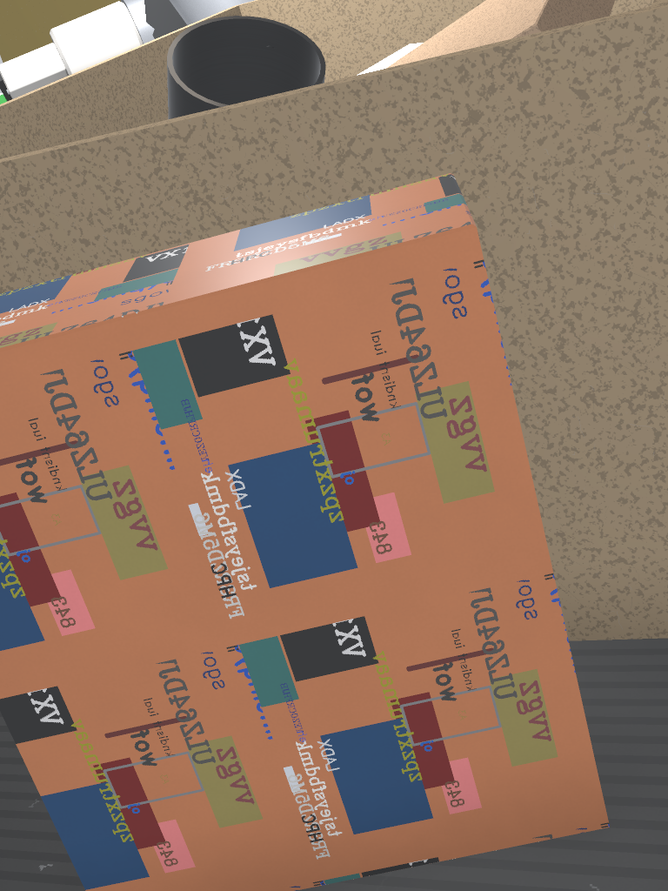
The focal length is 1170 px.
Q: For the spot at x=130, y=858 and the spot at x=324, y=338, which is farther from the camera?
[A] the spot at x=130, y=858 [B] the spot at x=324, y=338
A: A
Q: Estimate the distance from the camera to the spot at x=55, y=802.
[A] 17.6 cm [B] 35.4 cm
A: B
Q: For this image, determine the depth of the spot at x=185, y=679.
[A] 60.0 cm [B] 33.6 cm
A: B
